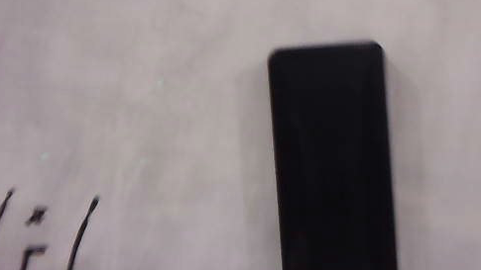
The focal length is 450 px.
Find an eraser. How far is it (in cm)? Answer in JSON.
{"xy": [335, 185], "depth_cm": 20.7}
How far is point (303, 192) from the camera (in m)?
0.211
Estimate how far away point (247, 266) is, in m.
0.228
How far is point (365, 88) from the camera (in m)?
0.204
